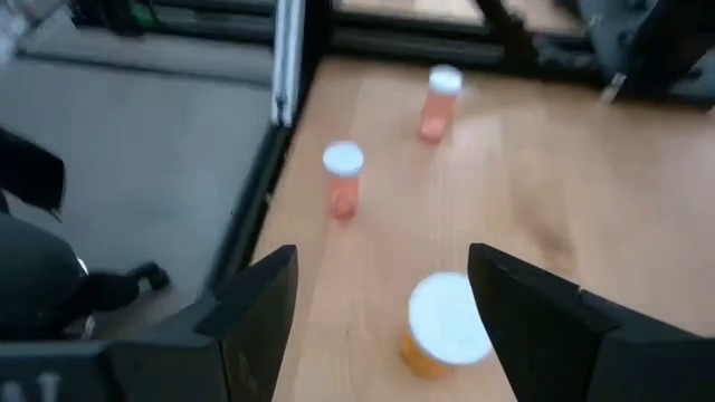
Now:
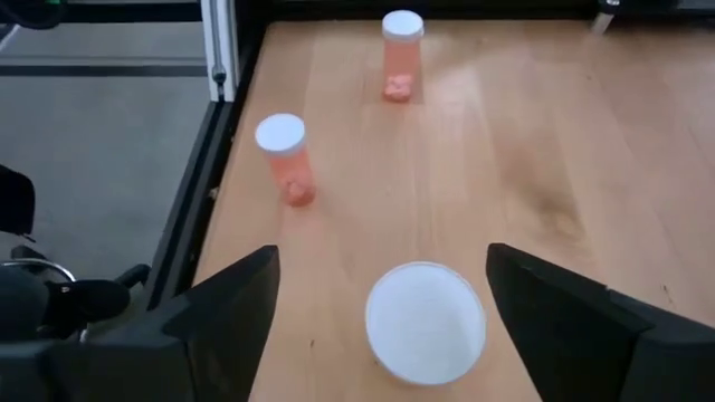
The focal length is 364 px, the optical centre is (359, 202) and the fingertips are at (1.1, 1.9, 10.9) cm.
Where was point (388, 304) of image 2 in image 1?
[429, 302]
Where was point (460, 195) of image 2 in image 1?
[478, 225]
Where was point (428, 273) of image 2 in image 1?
[455, 282]
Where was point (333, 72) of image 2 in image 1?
[376, 108]
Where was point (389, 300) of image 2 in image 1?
[430, 300]
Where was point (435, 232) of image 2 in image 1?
[455, 250]
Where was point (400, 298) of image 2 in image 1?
[438, 299]
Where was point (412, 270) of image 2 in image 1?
[443, 279]
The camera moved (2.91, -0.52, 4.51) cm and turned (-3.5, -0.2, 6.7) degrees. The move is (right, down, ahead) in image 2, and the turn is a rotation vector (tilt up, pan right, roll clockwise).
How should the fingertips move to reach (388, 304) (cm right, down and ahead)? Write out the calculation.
Same point in image 1: (429, 302)
Lens distortion: small
With the camera's turn undone = (429, 302) rotated by (3.5, 0.2, -6.7) degrees = (439, 270)
Shift in x = 439 − 388 = 51 px
Pixels from centre = 439 − 359 = 80 px
Depth = (focal length × move right − pixels from centre × move ahead) / shift = (364 × 2.91 − 80 × 4.51) / 51 = (1059.24 − 360.8) / 51 = 698.44 / 51 = 13.7 cm
Right of the camera = (x − centre x) × depth / focal length = (388 − 359) × 13.7 / 364 = 1.1 cm
Down from the camera = (y − centre y) × depth / focal length = (304 − 202) × 13.7 / 364 = 3.8 cm
From the fingertips = (right, down, depth) − fingertips = (1.1, 3.8, 13.7) − (1.1, 1.9, 10.9) = (0.0, 1.9, 2.8) cm
Is that point where the fingertips would close? no
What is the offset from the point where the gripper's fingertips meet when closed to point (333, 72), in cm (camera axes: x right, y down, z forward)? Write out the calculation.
Same point in image 1: (376, 108)
Lens distortion: small
With the camera's turn undone = (376, 108) rotated by (3.5, 0.2, -6.7) degrees = (365, 82)
Shift in x = 365 − 333 = 32 px
Pixels from centre = 365 − 359 = 6 px
Depth = (focal length × move right − pixels from centre × move ahead) / shift = (364 × 2.91 − 6 × 4.51) / 32 = (1059.24 − 27.06) / 32 = 1032.18 / 32 = 32.3 cm
Right of the camera = (x − centre x) × depth / focal length = (333 − 359) × 32.3 / 364 = -2.3 cm
Down from the camera = (y − centre y) × depth / focal length = (72 − 202) × 32.3 / 364 = -11.5 cm
From the fingertips = (right, down, depth) − fingertips = (-2.3, -11.5, 32.3) − (1.1, 1.9, 10.9) = (-3.4, -13.4, 21.4) cm
Is that point where the fingertips would close? no
